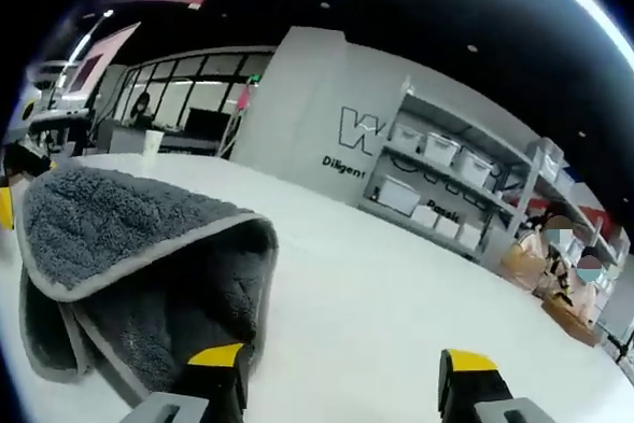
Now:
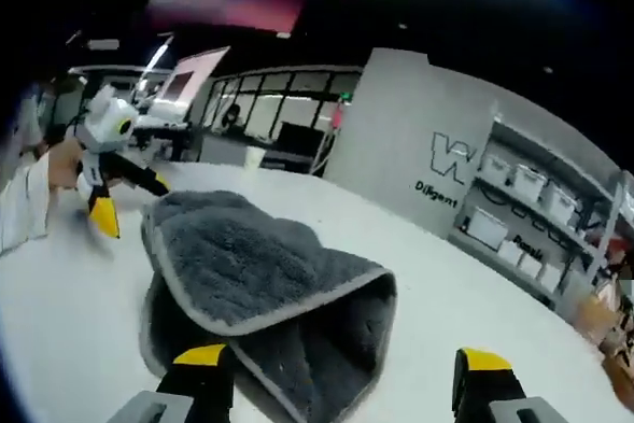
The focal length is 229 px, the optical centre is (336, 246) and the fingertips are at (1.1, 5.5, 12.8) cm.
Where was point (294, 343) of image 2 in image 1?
[152, 313]
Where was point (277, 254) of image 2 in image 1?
[116, 197]
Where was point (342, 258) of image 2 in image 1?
[200, 200]
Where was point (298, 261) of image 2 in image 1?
[140, 203]
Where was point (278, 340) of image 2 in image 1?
[131, 308]
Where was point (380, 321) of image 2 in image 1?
[254, 278]
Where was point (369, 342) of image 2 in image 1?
[241, 305]
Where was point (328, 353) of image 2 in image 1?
[200, 325]
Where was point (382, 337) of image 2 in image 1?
[259, 297]
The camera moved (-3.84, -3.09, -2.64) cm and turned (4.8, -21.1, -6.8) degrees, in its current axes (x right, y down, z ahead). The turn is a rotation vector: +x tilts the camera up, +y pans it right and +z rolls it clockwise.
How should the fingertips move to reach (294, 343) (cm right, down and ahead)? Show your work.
In image 1: (152, 313)
Lens distortion: too large to triangulate
Depth ≈ 14.9 cm
Right of the camera ≈ -3.0 cm
Down from the camera ≈ 6.9 cm
Offset = (right, down, depth) − fingertips = (-3.0, 6.9, 14.9) − (1.1, 5.5, 12.8) = (-4.1, 1.4, 2.1) cm
Would the fingertips close on that exact spot? no
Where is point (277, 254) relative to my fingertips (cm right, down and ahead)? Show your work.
In image 1: (116, 197)
Lens distortion: too large to triangulate
Depth ≈ 13.9 cm
Right of the camera = (x − centre x) × depth / focal length = (277 − 336) × 13.9 / 229 = -3.6 cm
Down from the camera = (y − centre y) × depth / focal length = (254 − 246) × 13.9 / 229 = 0.5 cm
Offset = (right, down, depth) − fingertips = (-3.6, 0.5, 13.9) − (1.1, 5.5, 12.8) = (-4.7, -5.0, 1.1) cm
Would the fingertips close on that exact spot? no
